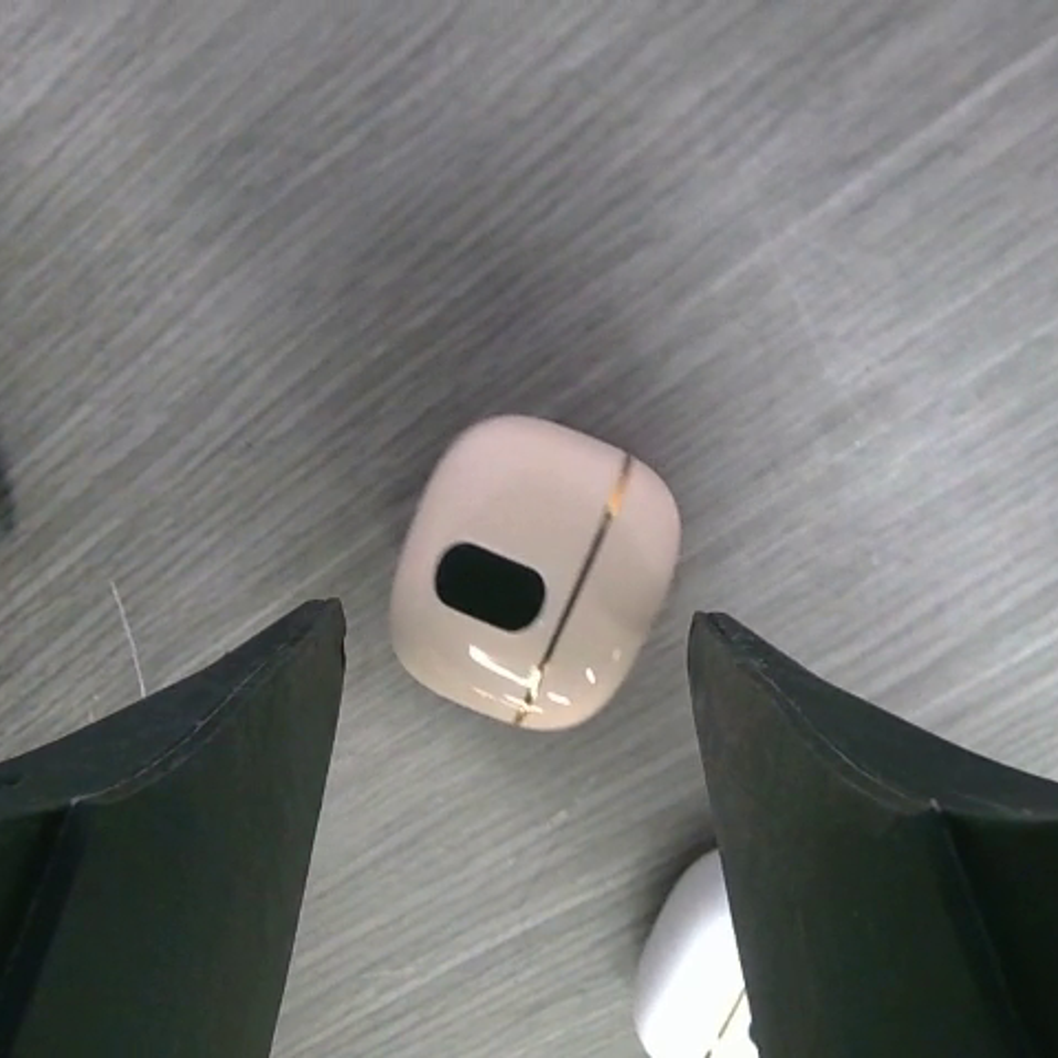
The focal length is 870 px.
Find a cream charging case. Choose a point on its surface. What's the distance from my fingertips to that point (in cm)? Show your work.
Where the fingertips would meet: at (511, 632), depth ≈ 14.9 cm
Cream charging case: at (536, 563), depth ≈ 14.0 cm
Forward = object depth − fingertip depth = 14.0 − 14.9 = -0.9 cm
Right of the fingertips ≈ 0.4 cm
Down from the fingertips ≈ -1.2 cm
Total distance = √(forward² + right² + down²) = √((-0.9)² + 0.4² + (-1.2)²) = 1.6 cm
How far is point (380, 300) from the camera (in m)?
0.154
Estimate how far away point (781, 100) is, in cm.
13.8
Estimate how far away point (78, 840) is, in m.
0.063
